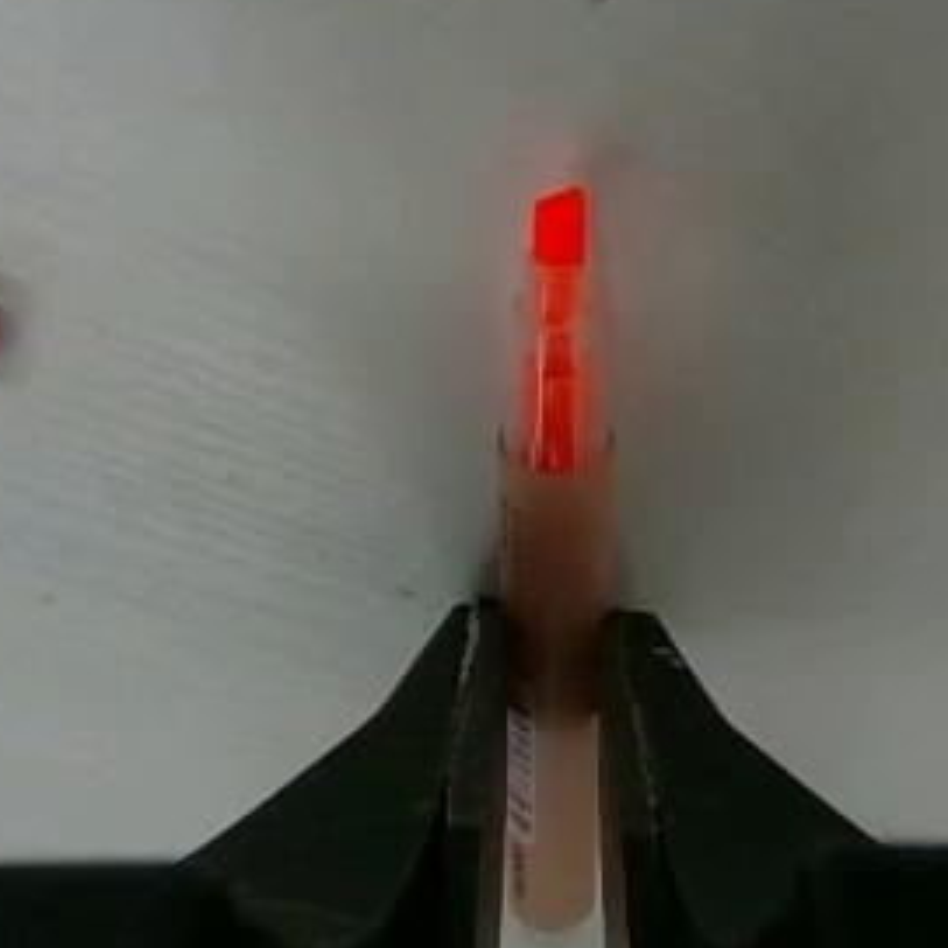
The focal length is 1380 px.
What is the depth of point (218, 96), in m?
0.109
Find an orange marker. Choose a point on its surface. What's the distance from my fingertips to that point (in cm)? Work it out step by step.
Where the fingertips would meet: pixel (551, 638), depth ≈ 14.9 cm
Orange marker: pixel (557, 494), depth ≈ 13.3 cm
Forward = object depth − fingertip depth = 13.3 − 14.9 = -1.6 cm
Right of the fingertips ≈ 0.1 cm
Down from the fingertips ≈ -1.6 cm
Straight-line distance = √(forward² + right² + down²) = √((-1.6)² + 0.1² + (-1.6)²) = 2.3 cm
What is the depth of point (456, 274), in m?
0.121
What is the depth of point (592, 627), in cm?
14.5
